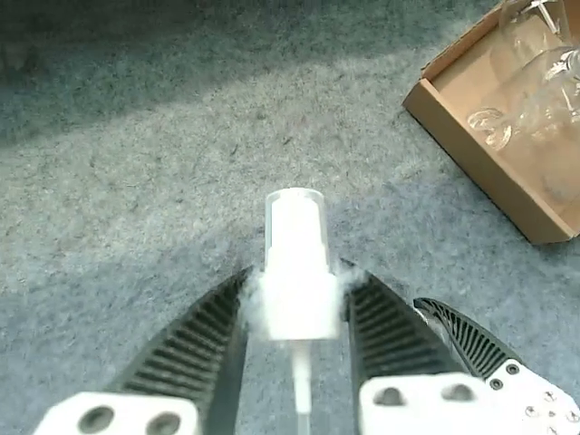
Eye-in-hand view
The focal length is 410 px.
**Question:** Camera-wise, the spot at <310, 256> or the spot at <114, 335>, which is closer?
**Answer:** It looks like the spot at <310, 256> is nearer.

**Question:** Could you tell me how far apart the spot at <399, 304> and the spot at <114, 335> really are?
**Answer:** ~24.3 centimeters

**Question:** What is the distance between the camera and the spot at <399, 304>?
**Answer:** The camera is 10.7 centimeters from the spot at <399, 304>.

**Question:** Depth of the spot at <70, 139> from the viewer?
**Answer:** 30.7 centimeters from the camera.

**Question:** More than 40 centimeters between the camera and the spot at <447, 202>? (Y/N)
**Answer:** N

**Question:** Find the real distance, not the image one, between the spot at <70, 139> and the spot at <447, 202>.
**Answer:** Approximately 29.0 centimeters.

